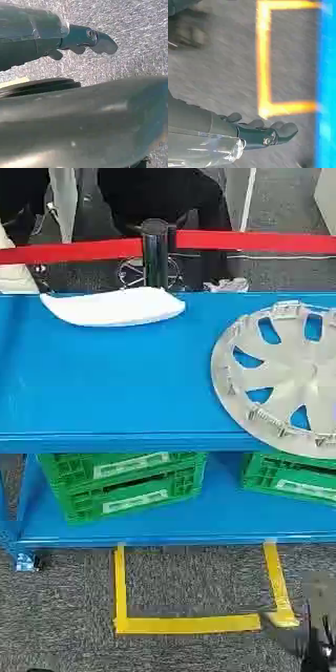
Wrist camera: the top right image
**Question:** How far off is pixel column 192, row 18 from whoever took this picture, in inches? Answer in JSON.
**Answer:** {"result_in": 29.0}

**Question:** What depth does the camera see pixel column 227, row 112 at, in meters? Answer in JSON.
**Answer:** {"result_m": 0.812}

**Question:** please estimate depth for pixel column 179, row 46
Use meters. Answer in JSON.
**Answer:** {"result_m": 0.735}

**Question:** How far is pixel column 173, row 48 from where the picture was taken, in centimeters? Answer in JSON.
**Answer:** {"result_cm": 72.5}

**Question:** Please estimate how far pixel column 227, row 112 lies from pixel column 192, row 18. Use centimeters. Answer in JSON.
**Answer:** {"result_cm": 49.7}

